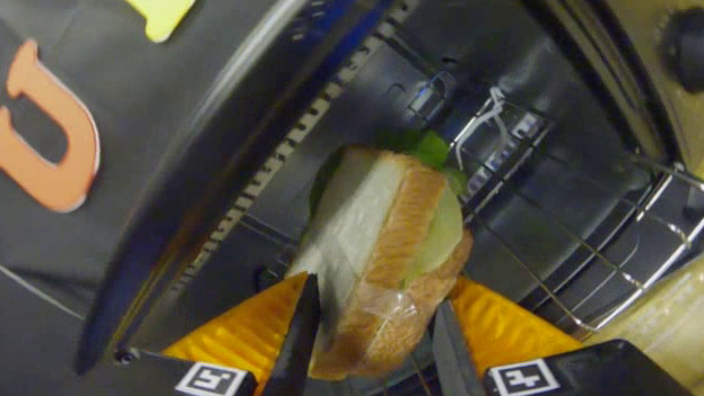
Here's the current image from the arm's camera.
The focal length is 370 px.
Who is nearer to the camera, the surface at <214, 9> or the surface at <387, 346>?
the surface at <387, 346>
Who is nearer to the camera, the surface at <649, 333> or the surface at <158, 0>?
the surface at <649, 333>
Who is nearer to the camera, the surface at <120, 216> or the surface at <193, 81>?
the surface at <193, 81>
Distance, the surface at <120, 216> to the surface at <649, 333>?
around 70.6 cm
